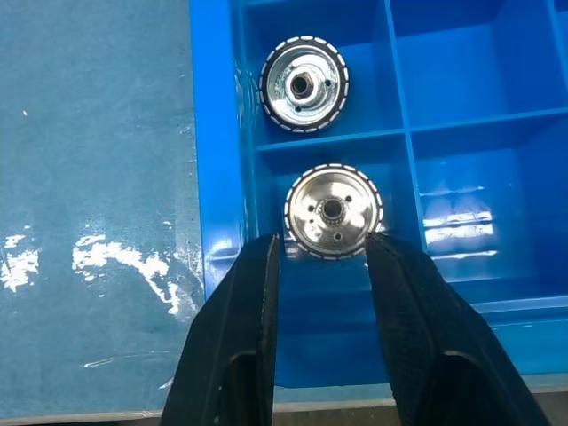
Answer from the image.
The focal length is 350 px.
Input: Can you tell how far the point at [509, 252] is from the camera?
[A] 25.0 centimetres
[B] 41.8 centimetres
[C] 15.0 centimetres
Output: C
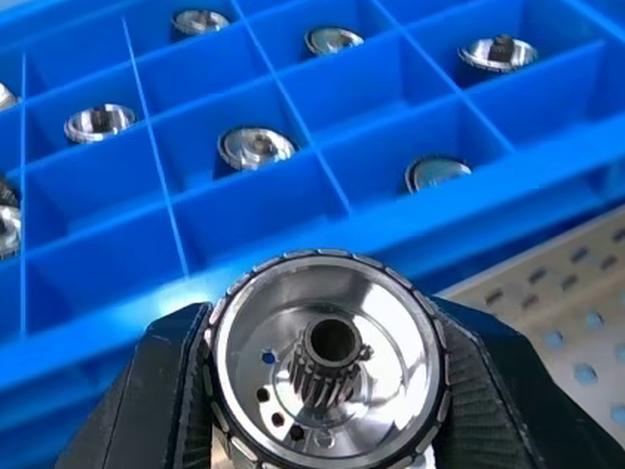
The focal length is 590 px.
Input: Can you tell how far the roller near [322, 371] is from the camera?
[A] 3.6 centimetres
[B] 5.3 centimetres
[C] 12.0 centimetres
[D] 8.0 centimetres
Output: D
